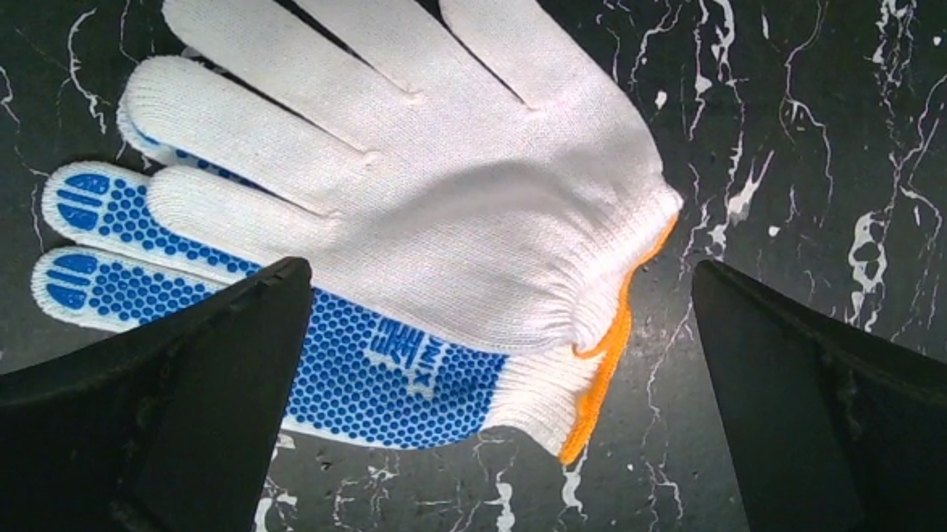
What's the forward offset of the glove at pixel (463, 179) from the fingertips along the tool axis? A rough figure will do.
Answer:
About 0.07 m, forward only.
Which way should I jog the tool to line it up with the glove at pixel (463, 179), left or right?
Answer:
I'm going with left.
